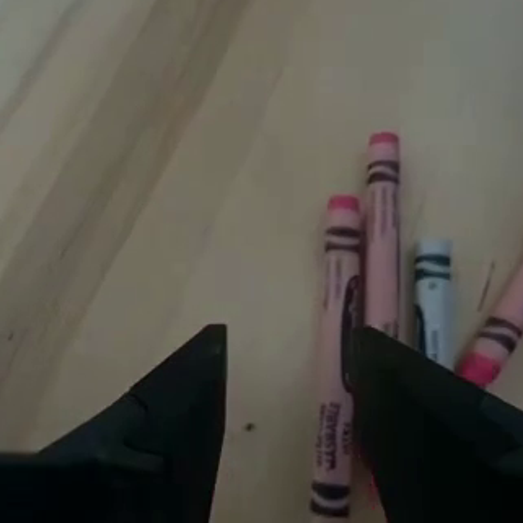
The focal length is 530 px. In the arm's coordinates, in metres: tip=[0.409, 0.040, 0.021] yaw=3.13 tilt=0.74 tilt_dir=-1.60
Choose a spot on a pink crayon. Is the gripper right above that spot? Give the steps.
Pink crayon: pixel (333, 458)
Where the gripper would land: (285, 372)
Offset right in the picture ≈ 0.010 m
Offset up in the picture ≈ -0.020 m
Picture right, in the arm's axes = (cos(yaw), sin(yaw)) = (cos(3.13), sin(3.13)) = (-1.000, 0.012)
Picture up, in the arm's axes = (-sin(yaw), cos(yaw)) = (-0.012, -1.000)
Move = offset right × picture right + offset up × picture up = 0.010 × (-1.000, 0.012) + (-0.020) × (-0.012, -1.000) = (-0.010, 0.020) m
Goal = tip + move = (0.409, 0.040) + (-0.010, 0.020) = (0.399, 0.060) m
Length of the move = √((-0.010)² + 0.020²) = 0.022 m
Lined up (within 0.02 m)? 0.022 ≥ 0.02, so no
